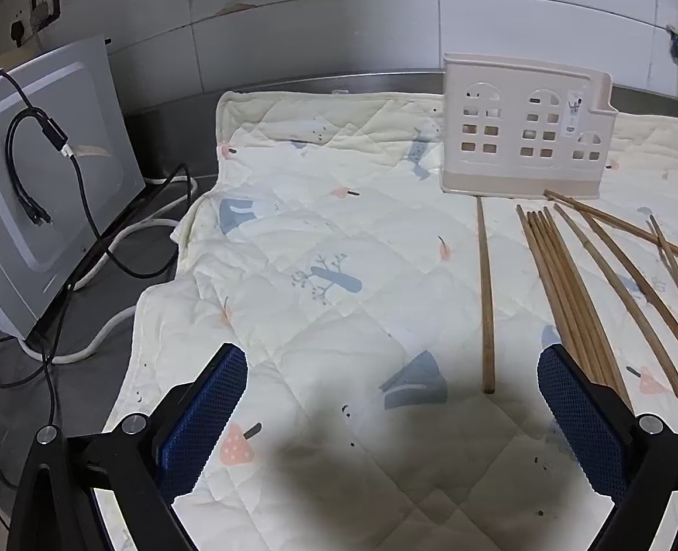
Question: What's the distance to the spot at pixel (x=642, y=70) from the camera position, in centimetres? Reply in plain English.
Answer: 31.8 cm or so.

Question: Compare the spot at pixel (x=178, y=252) with the spot at pixel (x=420, y=284): which one is closer to the camera? Reply in plain English.
Answer: The spot at pixel (x=420, y=284) is closer.

Question: Given the spot at pixel (x=496, y=243) and the spot at pixel (x=175, y=95), return the one closer to the camera. Reply in plain English.
Answer: the spot at pixel (x=496, y=243)

